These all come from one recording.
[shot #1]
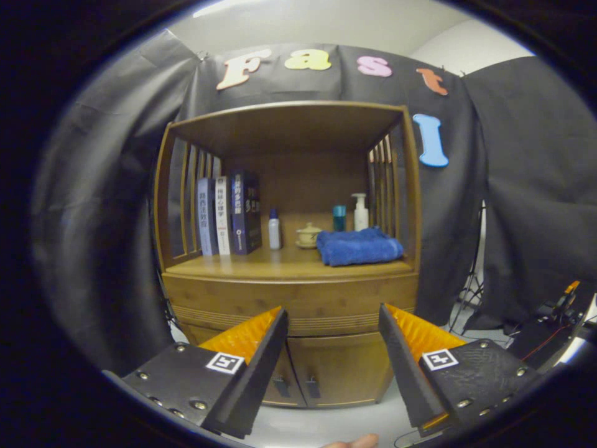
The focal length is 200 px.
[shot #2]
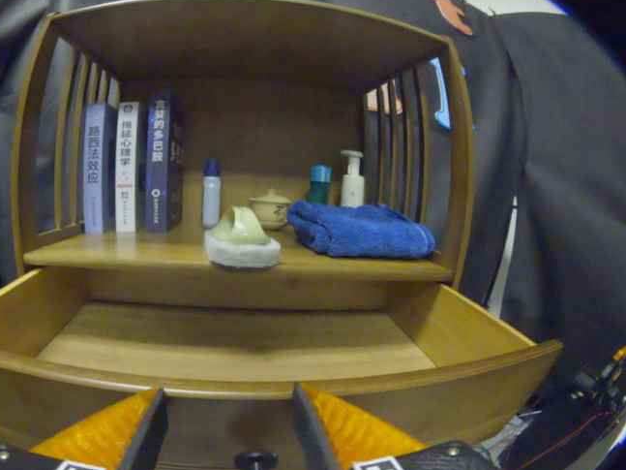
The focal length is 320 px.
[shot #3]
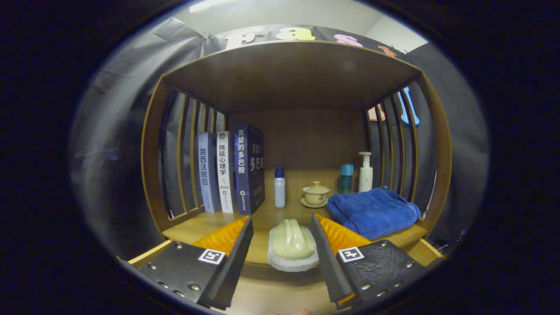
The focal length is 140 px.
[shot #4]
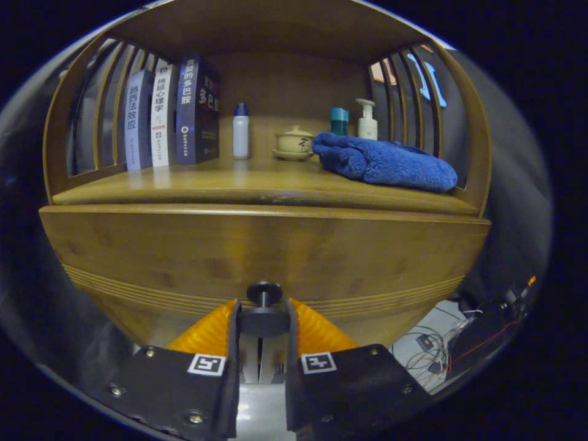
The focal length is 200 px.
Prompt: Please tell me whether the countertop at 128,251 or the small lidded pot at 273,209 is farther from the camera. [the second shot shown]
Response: The small lidded pot

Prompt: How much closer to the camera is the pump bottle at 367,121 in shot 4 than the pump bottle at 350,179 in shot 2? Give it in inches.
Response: 9.8 inches

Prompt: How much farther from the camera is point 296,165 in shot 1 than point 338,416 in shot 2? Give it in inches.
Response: 23.3 inches

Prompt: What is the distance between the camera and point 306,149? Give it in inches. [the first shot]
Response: About 25.7 inches

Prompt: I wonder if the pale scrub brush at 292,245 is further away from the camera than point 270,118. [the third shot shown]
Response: No

